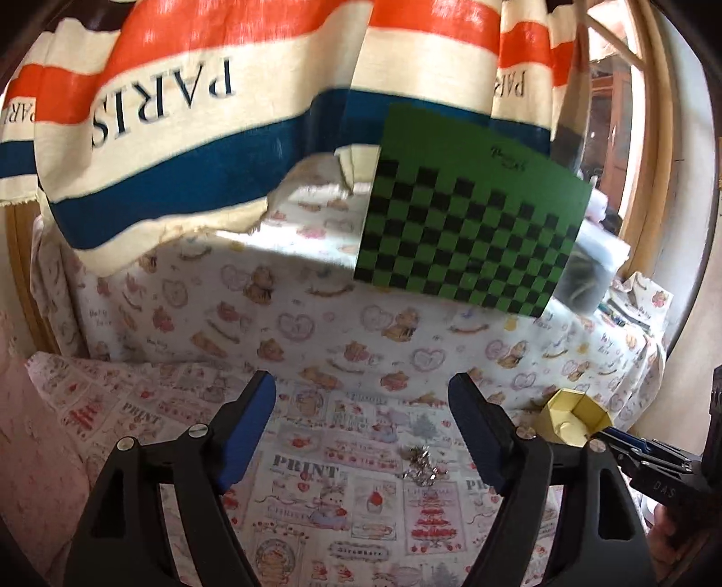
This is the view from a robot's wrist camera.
- Is the distance from the camera to the spot at pixel (x=352, y=471) greater than the distance to the spot at pixel (x=243, y=285)?
(A) No (B) Yes
- A
- How far back from the lens is the spot at pixel (x=218, y=333)?
(A) 261 mm (B) 87 mm (C) 450 mm (D) 151 mm
- A
- How far from the camera would you say the spot at pixel (x=404, y=66) is?
(A) 114 mm (B) 202 mm
- B
- distance from camera to the spot at pixel (x=250, y=249)?
(A) 976 mm (B) 222 mm (C) 465 mm (D) 106 mm
- B
- i need the depth for the spot at pixel (x=161, y=292)
(A) 120 mm (B) 236 mm
- B
